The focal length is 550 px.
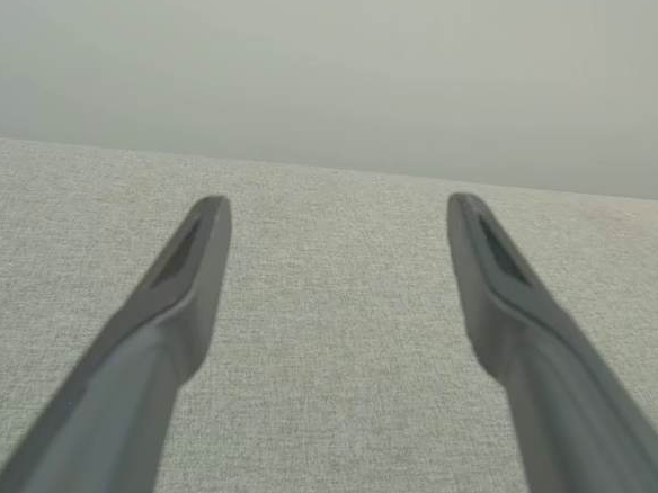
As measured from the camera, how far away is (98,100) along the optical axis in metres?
0.612

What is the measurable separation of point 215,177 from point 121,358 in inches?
13.32

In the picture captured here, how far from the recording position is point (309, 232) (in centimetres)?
35.8

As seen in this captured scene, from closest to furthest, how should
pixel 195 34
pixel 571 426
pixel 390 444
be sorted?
1. pixel 571 426
2. pixel 390 444
3. pixel 195 34

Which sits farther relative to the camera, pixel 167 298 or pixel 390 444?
pixel 390 444

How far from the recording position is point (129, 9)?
1.804 feet

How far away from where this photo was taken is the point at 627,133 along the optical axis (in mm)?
724

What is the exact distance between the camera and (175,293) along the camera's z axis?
8.1 cm

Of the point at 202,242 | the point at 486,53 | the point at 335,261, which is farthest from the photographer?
the point at 486,53

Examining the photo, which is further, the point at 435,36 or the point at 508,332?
the point at 435,36

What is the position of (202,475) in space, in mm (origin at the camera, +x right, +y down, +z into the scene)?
(-49, 87, 221)

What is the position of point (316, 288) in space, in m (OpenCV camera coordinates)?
(-0.007, 0.023, 0.314)

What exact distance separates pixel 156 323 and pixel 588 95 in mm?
727

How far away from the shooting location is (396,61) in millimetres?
622

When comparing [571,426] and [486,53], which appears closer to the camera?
[571,426]

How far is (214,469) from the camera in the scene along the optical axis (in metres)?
0.223

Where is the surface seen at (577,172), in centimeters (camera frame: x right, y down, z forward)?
(34.3, -10.3, 75.6)

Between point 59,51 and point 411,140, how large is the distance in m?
0.428

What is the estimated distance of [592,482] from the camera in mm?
62

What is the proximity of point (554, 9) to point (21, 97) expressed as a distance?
620 mm

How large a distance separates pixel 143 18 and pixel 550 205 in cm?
45.1

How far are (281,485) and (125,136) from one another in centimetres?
52.8

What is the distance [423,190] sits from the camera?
0.454 meters
